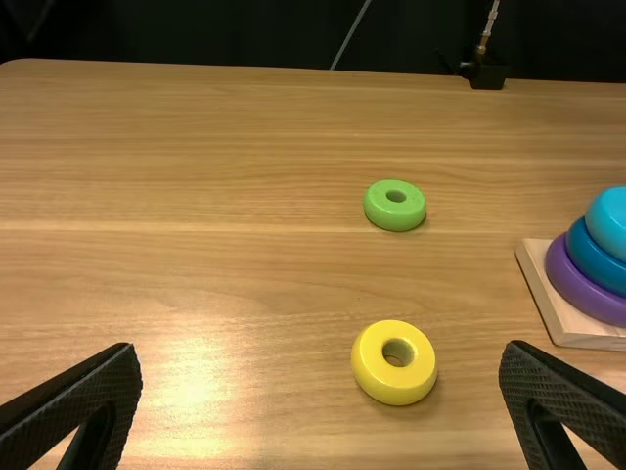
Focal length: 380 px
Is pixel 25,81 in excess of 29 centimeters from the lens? Yep
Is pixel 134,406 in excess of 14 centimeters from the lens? Nope
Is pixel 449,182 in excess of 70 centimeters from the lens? Nope
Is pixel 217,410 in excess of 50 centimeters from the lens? Nope
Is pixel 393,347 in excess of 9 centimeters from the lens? Yep
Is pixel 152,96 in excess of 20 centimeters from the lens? Yep
